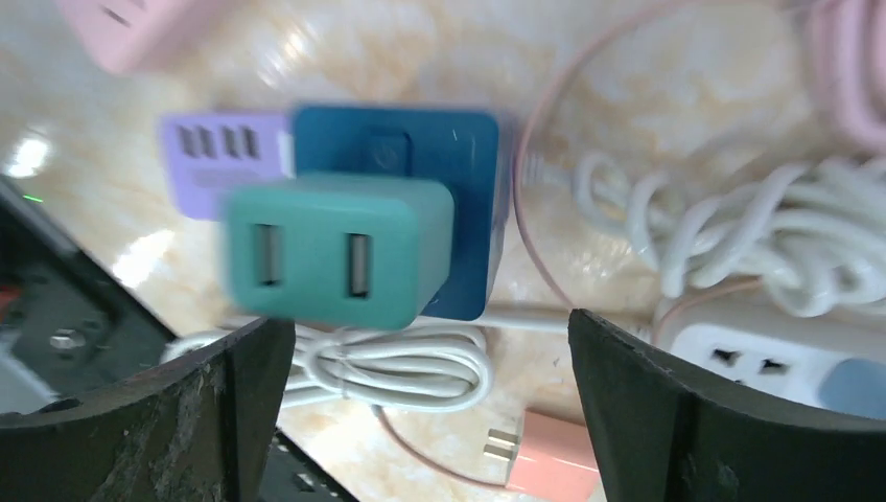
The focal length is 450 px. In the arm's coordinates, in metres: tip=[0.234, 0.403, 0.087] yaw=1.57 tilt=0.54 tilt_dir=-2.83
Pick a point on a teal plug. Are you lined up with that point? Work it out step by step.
Teal plug: pixel (340, 237)
Where the gripper would land: (462, 240)
Gap right in the picture ≈ -0.004 m
Gap up in the picture ≈ 0.047 m
Picture right, in the arm's axes = (cos(yaw), sin(yaw)) = (cos(1.57), sin(1.57)) = (0.001, 1.000)
Picture up, in the arm's axes = (-sin(yaw), cos(yaw)) = (-1.000, 0.001)
Move = gap right × picture right + gap up × picture up = -0.004 × (0.001, 1.000) + 0.047 × (-1.000, 0.001) = (-0.047, -0.004) m
New position = tip + move = (0.234, 0.403) + (-0.047, -0.004) = (0.187, 0.399) m
Distance to move = √((-0.047)² + (-0.004)²) = 0.047 m
Lined up (within 0.02 m)? 0.047 ≥ 0.02, so no
